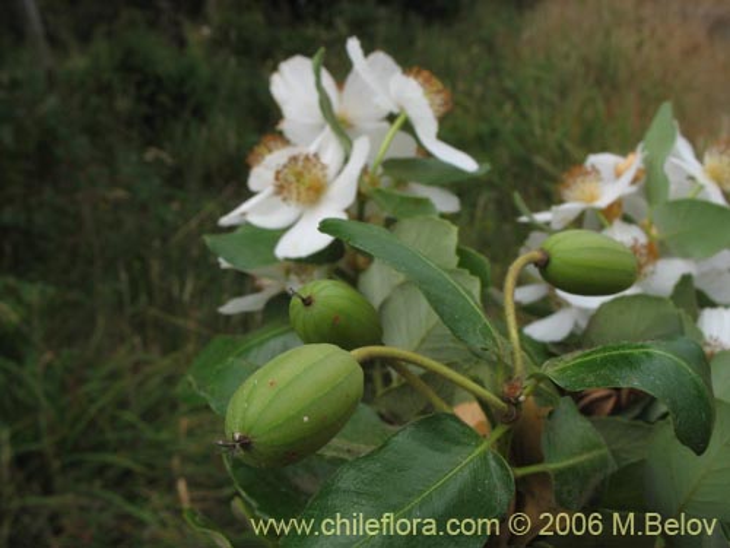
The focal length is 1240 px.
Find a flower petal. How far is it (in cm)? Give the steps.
Location: (374, 72)
Opposite edges: (351, 37), (396, 110)
Size in pixels = √((396 − 351)² + (110 − 37)²) = 86 px
True size ≈ 1.8 cm
Depth = focal length × true size / size in pixels = 1240 × 1.8 / 86 = 26.0 cm
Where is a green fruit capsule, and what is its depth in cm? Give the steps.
Location: (294, 405)
Opposite edges: (234, 447), (355, 360)
Size in pixels = √((355 − 234)² + (447 − 360)²) = 149 px
True size ≈ 2.3 cm
Depth = focal length × true size / size in pixels = 1240 × 2.3 / 149 = 19.1 cm
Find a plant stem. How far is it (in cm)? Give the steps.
Location: (432, 368)
Opposite edges: (356, 348), (508, 406)
Size in pixels = √((508 − 356)² + (406 − 348)²) = 163 px
True size ≈ 2.6 cm
Depth = focal length × true size / size in pixels = 1240 × 2.6 / 163 = 19.8 cm
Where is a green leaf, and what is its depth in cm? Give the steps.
Location: (424, 278)
Opposite edges: (326, 219), (498, 341)
Size in pixels = √((498 − 326)² + (341 − 219)²) = 211 px
True size ≈ 3.6 cm
Depth = focal length × true size / size in pixels = 1240 × 3.6 / 211 = 21.2 cm
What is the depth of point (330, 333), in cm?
21.2
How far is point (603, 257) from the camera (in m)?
0.227
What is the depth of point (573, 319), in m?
0.258
